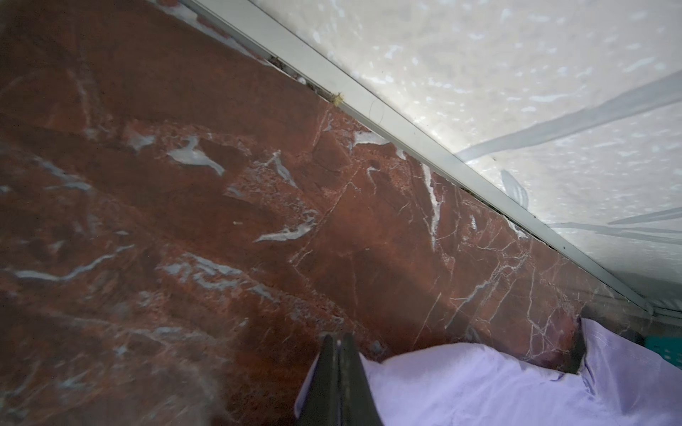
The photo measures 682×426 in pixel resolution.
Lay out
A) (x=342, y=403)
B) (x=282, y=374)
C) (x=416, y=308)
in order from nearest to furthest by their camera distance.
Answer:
(x=342, y=403), (x=282, y=374), (x=416, y=308)

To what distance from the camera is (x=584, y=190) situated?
23.9 cm

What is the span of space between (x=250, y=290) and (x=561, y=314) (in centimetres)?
38.4

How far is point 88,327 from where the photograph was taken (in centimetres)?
9.9

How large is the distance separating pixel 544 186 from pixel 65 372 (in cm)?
37.2

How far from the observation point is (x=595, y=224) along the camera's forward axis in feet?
0.979

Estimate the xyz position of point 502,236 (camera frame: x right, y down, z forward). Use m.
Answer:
(0.167, 0.024, 0.246)

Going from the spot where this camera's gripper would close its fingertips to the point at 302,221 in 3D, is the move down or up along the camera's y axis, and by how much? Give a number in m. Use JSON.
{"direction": "up", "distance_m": 0.046}

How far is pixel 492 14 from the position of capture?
0.122m

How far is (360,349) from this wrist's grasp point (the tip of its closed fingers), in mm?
77

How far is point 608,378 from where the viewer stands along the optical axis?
305 mm

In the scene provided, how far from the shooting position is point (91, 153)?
0.101 m

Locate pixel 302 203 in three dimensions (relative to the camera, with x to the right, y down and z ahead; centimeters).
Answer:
(-2.3, -0.5, 14.5)

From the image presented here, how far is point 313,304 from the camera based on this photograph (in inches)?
5.76

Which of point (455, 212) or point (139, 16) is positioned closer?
point (139, 16)

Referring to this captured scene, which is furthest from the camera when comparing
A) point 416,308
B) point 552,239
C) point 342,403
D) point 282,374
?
point 552,239

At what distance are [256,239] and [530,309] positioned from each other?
1.011 feet

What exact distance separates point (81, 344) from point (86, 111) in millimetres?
91

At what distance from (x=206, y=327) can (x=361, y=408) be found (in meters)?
0.093

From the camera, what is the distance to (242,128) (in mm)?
130

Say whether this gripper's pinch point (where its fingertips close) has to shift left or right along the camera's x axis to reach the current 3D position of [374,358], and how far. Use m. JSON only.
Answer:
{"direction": "right", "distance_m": 0.025}

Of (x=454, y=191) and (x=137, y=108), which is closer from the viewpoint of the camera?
(x=137, y=108)

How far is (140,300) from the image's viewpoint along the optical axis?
4.23 inches

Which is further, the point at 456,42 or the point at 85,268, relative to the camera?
the point at 456,42

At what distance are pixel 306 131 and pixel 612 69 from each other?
0.172m

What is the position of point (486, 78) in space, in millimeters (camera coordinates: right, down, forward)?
(96, -82, 157)

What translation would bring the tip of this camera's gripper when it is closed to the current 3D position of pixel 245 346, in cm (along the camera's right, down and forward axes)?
(-5.0, 1.6, 3.3)
